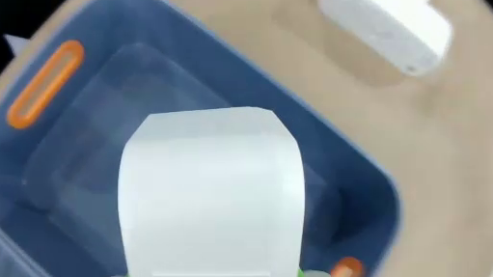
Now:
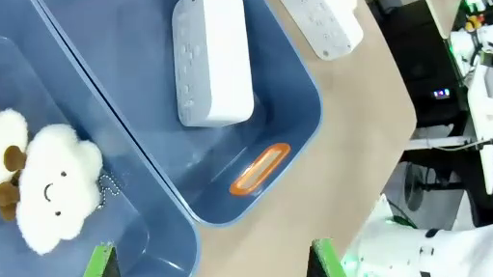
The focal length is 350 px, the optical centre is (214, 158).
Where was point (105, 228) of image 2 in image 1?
out of view
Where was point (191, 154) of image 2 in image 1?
hidden
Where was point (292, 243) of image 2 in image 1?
out of view
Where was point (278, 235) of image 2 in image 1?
out of view
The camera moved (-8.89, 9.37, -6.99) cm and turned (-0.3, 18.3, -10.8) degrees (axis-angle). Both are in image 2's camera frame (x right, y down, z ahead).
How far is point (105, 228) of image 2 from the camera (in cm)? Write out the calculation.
In image 1: out of view, so can't triangulate
Depth ~ 31.2 cm
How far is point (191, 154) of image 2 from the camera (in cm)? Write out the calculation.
In image 1: hidden, so can't triangulate
Depth ~ 35.3 cm
